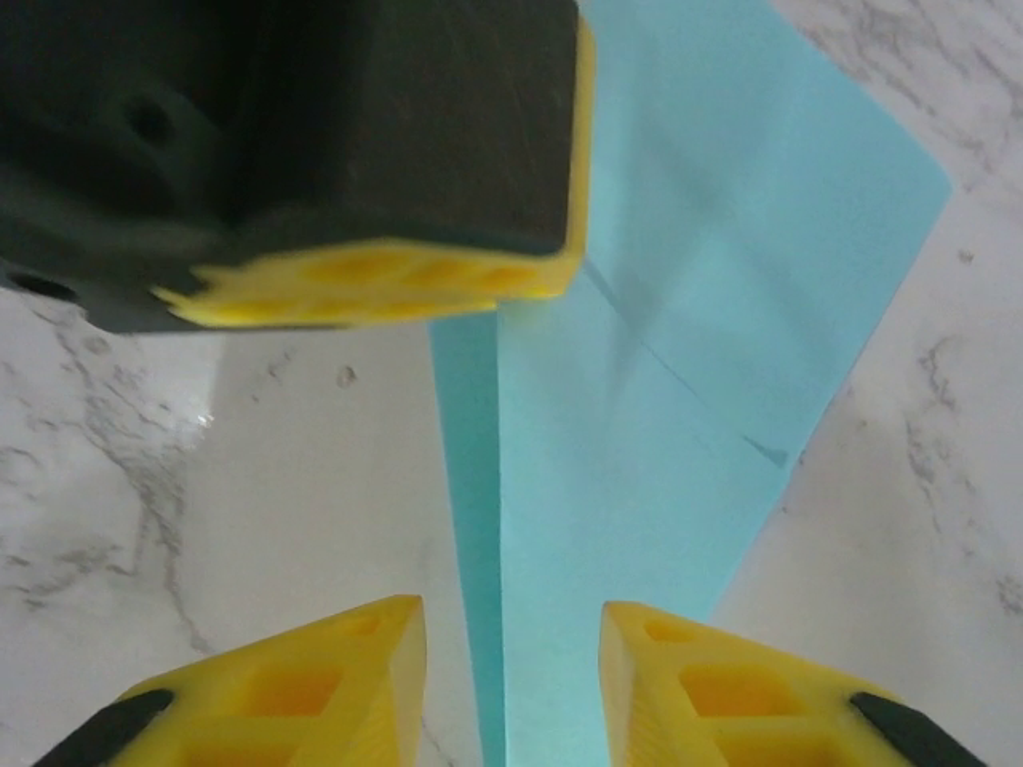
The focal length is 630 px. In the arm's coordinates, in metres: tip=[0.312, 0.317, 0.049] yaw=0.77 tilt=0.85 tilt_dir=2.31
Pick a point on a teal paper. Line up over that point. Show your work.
Teal paper: at (764, 206)
Spot straight below the gripper: (510, 639)
Offset right in the image: about 0.065 m
Offset up in the image: about 0.103 m
Image right, in the arm's axes = (cos(yaw), sin(yaw)) = (cos(0.77), sin(0.77)) = (0.718, 0.696)
Image up, in the arm's axes = (-sin(yaw), cos(yaw)) = (-0.696, 0.718)
Move = offset right * image right + offset up * image up = 0.065 * (0.718, 0.696) + 0.103 * (-0.696, 0.718) = (-0.025, 0.119) m
Goal = tip + move = (0.312, 0.317) + (-0.025, 0.119) = (0.287, 0.436) m
Length of the move = sqrt((-0.025)^2 + 0.119^2) = 0.122 m
Lined up to begin with (within 0.02 m)? 0.122 >= 0.02, so no
